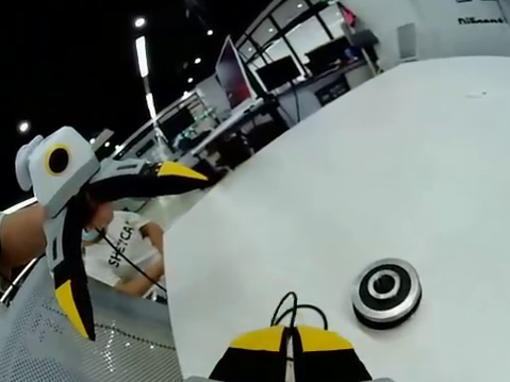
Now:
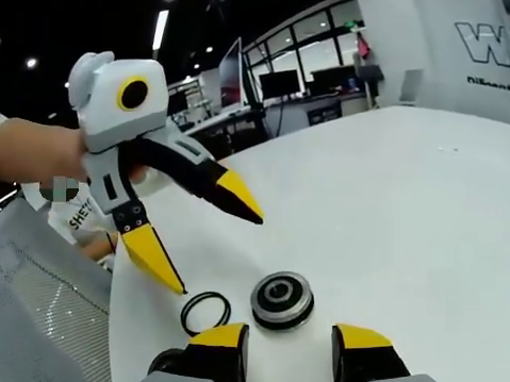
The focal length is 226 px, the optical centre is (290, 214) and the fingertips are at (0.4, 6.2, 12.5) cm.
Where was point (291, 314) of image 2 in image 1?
[402, 310]
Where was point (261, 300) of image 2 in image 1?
[365, 298]
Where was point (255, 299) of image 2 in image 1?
[357, 298]
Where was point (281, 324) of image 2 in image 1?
[391, 322]
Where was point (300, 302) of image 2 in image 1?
[411, 295]
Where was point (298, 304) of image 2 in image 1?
[409, 298]
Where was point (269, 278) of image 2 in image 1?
[369, 270]
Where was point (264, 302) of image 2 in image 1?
[370, 300]
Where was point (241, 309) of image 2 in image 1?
[334, 314]
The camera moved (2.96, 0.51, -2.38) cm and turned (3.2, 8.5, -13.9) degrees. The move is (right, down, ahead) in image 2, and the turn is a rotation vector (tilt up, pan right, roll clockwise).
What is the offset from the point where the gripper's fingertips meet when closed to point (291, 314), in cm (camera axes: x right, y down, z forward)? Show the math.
Match in image 1: (402, 310)
Lens distortion: too large to triangulate
Depth by eye ≈ 12.9 cm
Right of the camera ≈ 0.1 cm
Down from the camera ≈ 6.2 cm
Offset = (right, down, depth) − fingertips = (0.1, 6.2, 12.9) − (0.4, 6.2, 12.5) = (-0.3, 0.0, 0.4) cm
Between the fingers? yes
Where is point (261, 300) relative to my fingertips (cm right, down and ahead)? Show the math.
Match in image 1: (365, 298)
Lens distortion: too large to triangulate
Depth by eye ≈ 14.1 cm
Right of the camera ≈ -1.9 cm
Down from the camera ≈ 5.7 cm
Offset = (right, down, depth) − fingertips = (-1.9, 5.7, 14.1) − (0.4, 6.2, 12.5) = (-2.3, -0.5, 1.6) cm
Between the fingers? no
